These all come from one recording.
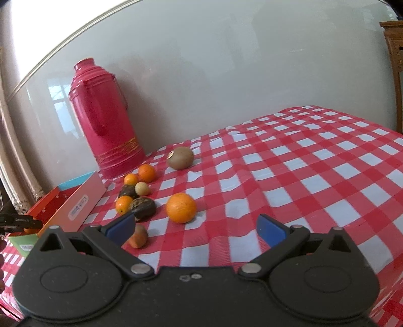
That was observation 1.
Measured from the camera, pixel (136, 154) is 51.3cm away.
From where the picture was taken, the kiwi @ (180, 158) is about 36.9cm away.
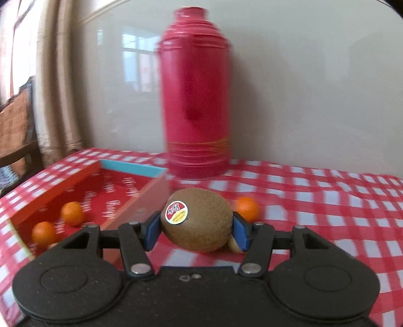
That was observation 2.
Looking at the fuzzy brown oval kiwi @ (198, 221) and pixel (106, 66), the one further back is pixel (106, 66).
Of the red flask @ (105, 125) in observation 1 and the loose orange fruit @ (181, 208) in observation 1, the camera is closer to the loose orange fruit.
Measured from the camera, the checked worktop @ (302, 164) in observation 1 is 25.1cm away.
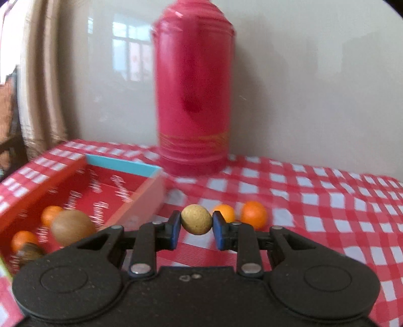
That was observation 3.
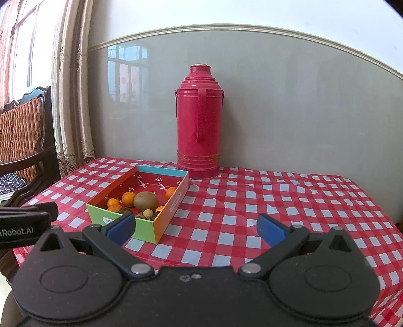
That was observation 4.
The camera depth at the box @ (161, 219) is 34.6cm.
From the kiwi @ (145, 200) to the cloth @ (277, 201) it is 34.3cm.
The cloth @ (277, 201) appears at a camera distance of 47.6cm.
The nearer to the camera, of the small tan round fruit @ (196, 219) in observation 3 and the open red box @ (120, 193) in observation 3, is the small tan round fruit.
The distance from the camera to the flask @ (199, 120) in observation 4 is 51.9cm.
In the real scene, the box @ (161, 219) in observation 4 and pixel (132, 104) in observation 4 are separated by 56.7cm, point to point.
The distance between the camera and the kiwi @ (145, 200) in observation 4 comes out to 41.1cm.
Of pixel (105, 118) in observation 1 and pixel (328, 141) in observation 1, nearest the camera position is pixel (328, 141) in observation 1.
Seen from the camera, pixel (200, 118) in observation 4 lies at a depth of 51.3cm.
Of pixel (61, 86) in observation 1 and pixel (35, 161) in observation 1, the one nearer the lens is pixel (61, 86) in observation 1.
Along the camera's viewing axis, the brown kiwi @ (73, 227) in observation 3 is 17.4cm out.
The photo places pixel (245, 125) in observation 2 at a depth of 45.0cm.
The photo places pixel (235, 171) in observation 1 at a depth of 29.9cm.
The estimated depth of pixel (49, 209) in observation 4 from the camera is 12.5cm.
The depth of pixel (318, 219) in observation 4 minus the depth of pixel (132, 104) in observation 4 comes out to -33.3cm.
